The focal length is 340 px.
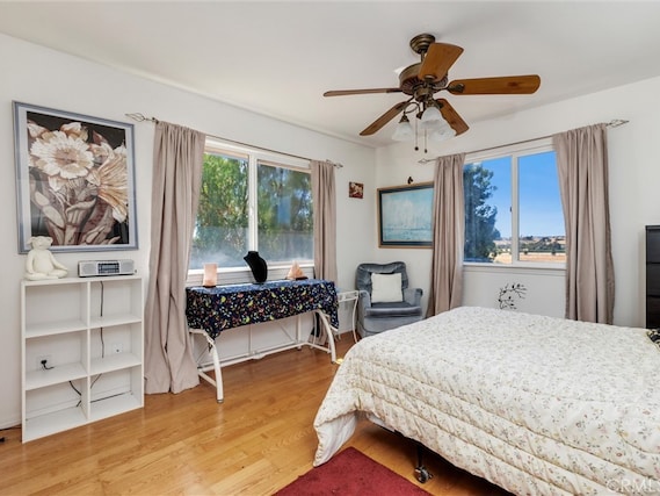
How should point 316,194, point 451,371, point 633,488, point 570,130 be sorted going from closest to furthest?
point 633,488
point 451,371
point 570,130
point 316,194

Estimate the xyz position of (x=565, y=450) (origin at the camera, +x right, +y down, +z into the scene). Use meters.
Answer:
(0.84, 0.72, 1.17)

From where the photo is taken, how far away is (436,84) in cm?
195

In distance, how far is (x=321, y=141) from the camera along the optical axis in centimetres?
412

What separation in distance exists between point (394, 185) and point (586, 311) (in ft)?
8.51

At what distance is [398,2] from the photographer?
1872 millimetres

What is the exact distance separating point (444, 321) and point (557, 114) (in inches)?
95.3

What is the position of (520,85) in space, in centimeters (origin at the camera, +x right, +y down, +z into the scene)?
(108, -92, 188)

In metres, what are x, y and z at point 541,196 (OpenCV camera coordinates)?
(2.15, -0.52, 3.35)

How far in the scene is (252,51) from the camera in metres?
2.39

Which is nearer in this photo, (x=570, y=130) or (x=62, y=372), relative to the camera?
(x=62, y=372)

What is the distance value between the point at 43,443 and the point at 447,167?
163 inches

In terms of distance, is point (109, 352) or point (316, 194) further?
point (316, 194)

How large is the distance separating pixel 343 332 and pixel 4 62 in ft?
12.8

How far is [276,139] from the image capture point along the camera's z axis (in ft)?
12.1

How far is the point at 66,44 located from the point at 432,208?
362 cm

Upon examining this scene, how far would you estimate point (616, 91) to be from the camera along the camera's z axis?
2822 mm

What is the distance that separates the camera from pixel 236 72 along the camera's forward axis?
106 inches

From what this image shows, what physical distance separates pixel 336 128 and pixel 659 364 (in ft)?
11.4

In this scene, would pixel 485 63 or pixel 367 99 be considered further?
pixel 367 99

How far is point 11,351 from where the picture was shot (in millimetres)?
2350

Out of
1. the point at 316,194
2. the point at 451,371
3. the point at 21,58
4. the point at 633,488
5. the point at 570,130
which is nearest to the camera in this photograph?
the point at 633,488

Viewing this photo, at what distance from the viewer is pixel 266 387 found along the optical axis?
2.87 m
